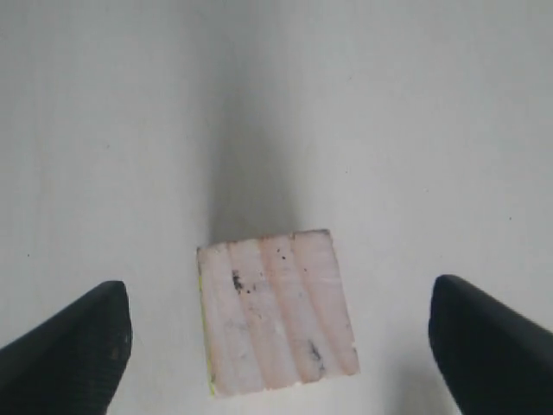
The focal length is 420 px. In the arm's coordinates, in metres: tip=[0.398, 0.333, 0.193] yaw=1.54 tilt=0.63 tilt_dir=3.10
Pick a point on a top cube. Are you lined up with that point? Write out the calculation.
Top cube: at (277, 310)
Going straight down, the gripper lands at: (277, 311)
Gap right in the image ≈ 0.000 m
Gap up in the image ≈ 0.000 m
Image right, in the arm's axes = (cos(yaw), sin(yaw)) = (cos(1.54), sin(1.54)) = (0.031, 1.000)
Image up, in the arm's axes = (-sin(yaw), cos(yaw)) = (-1.000, 0.031)
Move = gap right × image right + gap up × image up = 0.000 × (0.031, 1.000) + 0.000 × (-1.000, 0.031) = (0.000, 0.000) m
Target = tip + move = (0.398, 0.333) + (0.000, 0.000) = (0.398, 0.333) m
Length of the move = √(0.000² + 0.000²) = 0.000 m
Lined up (within 0.02 m)? 0.000 < 0.02, so yes
